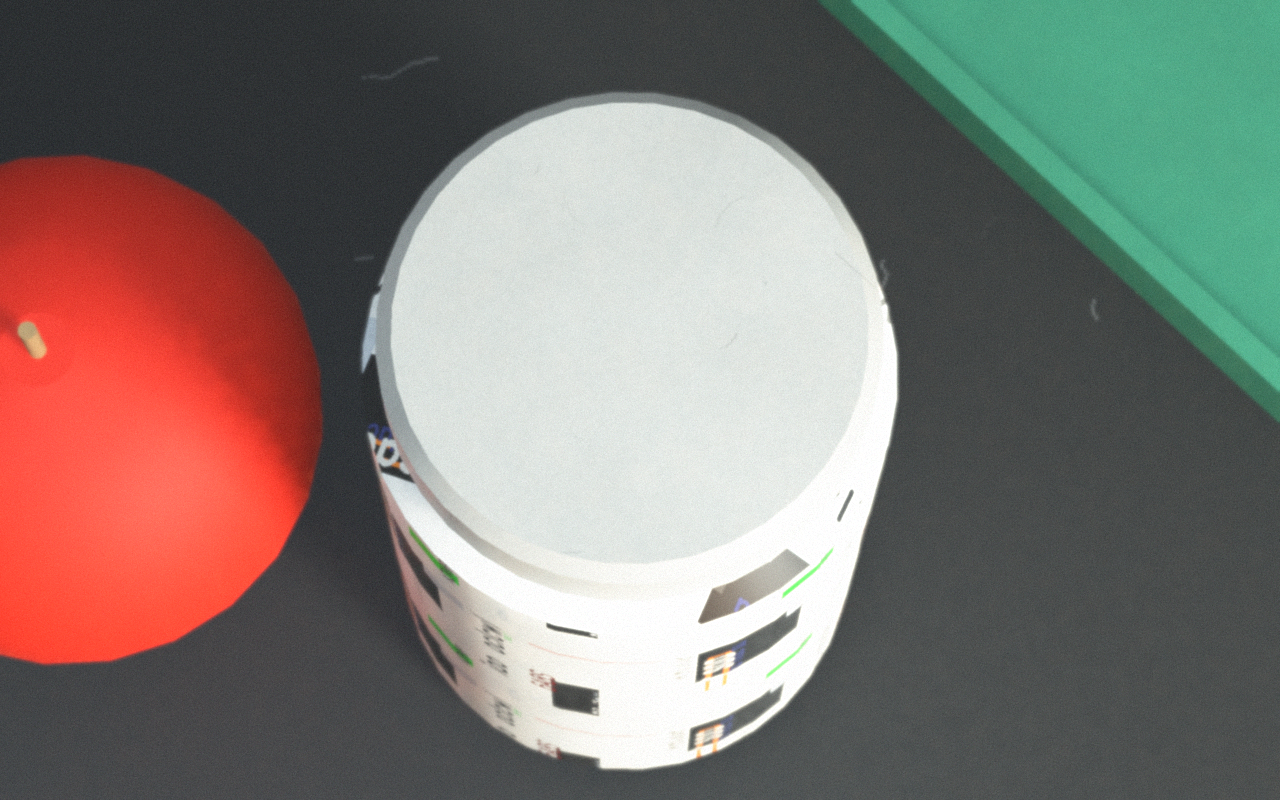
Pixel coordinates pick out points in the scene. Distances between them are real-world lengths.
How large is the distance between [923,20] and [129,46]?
12.4 cm

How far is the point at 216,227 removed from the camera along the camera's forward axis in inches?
23.24

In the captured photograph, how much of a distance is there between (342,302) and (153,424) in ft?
0.249

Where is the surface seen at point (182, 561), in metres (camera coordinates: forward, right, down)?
(0.579, -0.064, 0.023)

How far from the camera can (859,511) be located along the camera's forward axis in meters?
0.525

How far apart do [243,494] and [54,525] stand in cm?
2.8

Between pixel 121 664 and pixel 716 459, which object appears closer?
pixel 716 459

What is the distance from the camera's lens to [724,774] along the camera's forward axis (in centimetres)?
62.4

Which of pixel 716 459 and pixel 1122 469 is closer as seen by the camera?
pixel 716 459

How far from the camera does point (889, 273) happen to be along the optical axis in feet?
2.110

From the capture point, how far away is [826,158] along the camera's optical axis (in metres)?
0.647

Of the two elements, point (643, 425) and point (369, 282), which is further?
point (369, 282)

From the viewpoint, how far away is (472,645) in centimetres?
56.2

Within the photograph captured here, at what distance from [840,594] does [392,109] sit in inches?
4.67

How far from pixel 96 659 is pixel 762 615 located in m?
0.116

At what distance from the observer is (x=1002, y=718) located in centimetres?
62.6

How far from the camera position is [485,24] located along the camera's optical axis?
65.2 cm

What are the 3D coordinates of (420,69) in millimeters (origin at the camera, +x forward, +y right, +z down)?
(651, -34, -52)

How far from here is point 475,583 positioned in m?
0.517

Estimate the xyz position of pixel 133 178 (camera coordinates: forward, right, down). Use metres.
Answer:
(0.590, -0.072, -0.031)

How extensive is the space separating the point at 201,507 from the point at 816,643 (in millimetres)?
90
